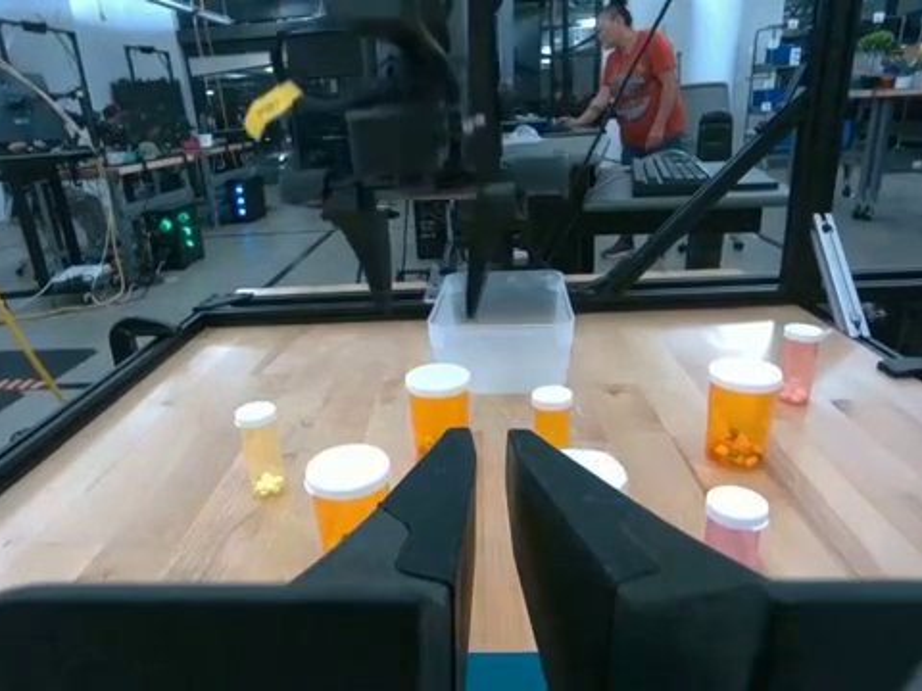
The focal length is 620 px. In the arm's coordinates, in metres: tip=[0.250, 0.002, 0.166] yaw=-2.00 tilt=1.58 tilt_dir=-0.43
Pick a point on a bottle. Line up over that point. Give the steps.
Bottle: at (258, 413)
Going straight down, the gripper lands: below the picture
Error right in the picture ≈ -0.133 m
Error up in the picture ≈ 0.274 m
Picture right, in the arm's axes = (cos(yaw), sin(yaw)) = (cos(-2.00), sin(-2.00)) = (-0.416, -0.909)
Picture up, in the arm's axes = (-sin(yaw), cos(yaw)) = (0.909, -0.416)
Move = error right × picture right + error up × picture up = -0.133 × (-0.416, -0.909) + 0.274 × (0.909, -0.416) = (0.304, 0.007) m
Target = tip + move = (0.250, 0.002) + (0.304, 0.007) = (0.554, 0.009) m
Distance to move = √(0.304² + 0.007²) = 0.304 m
Already lined up (within 0.02 m)? 0.304 ≥ 0.02, so no
